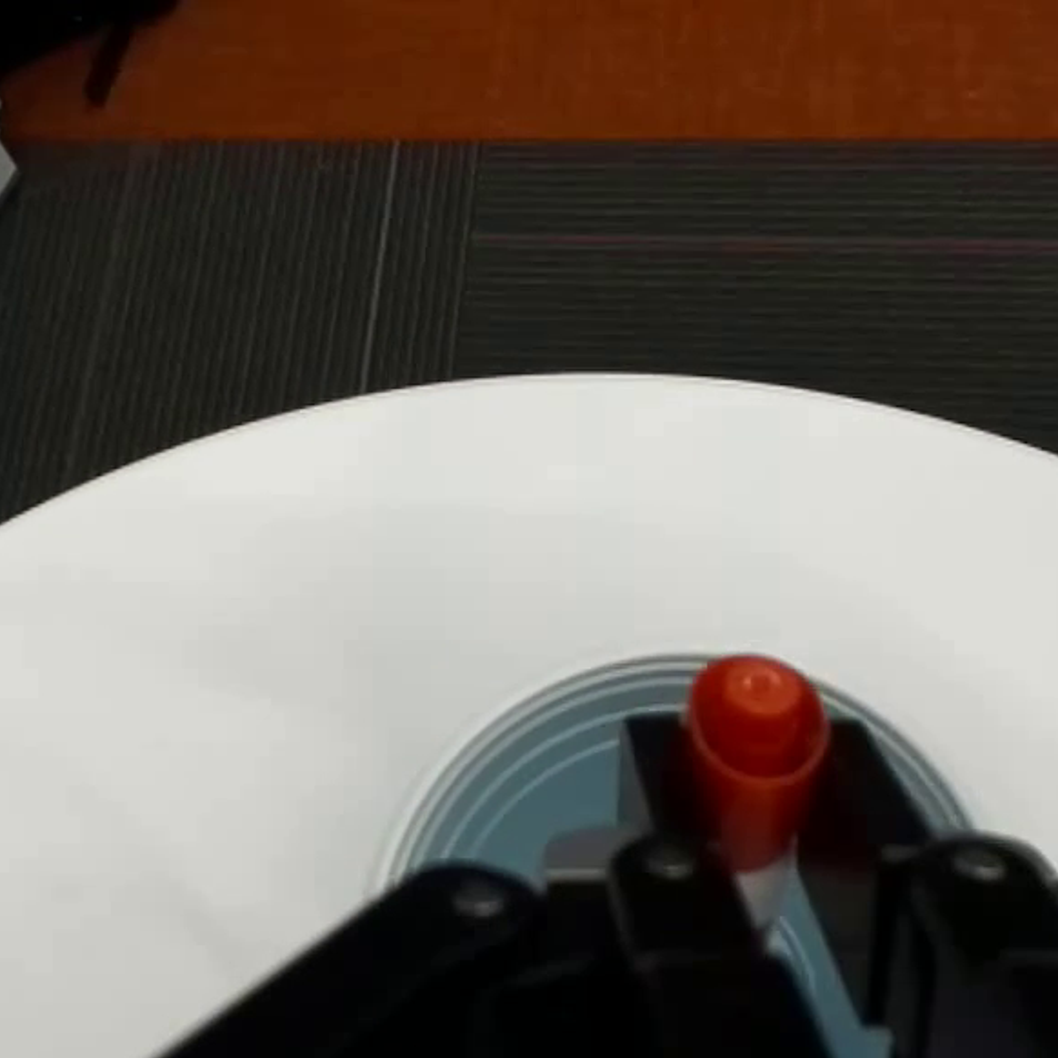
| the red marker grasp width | 13 millimetres |
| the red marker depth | 152 millimetres |
